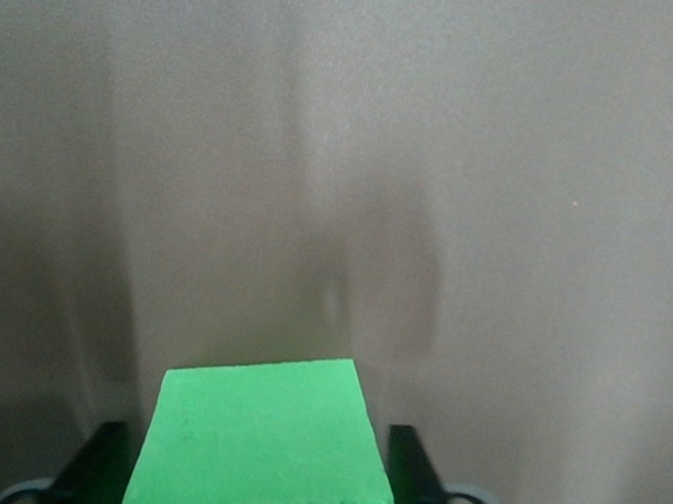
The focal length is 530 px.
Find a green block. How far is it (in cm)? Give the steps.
Location: (261, 484)
Edge pixels: (134, 470), (383, 470)
Span in pixels = 383 - 134 = 249 px
Physical span ≈ 5.8 cm
Distance from the camera = focal length × physical span / span in pixels = 530 × 5.8 / 249 = 12.3 cm
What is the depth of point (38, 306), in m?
0.16
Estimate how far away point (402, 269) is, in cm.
15.8
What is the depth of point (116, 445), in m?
0.14
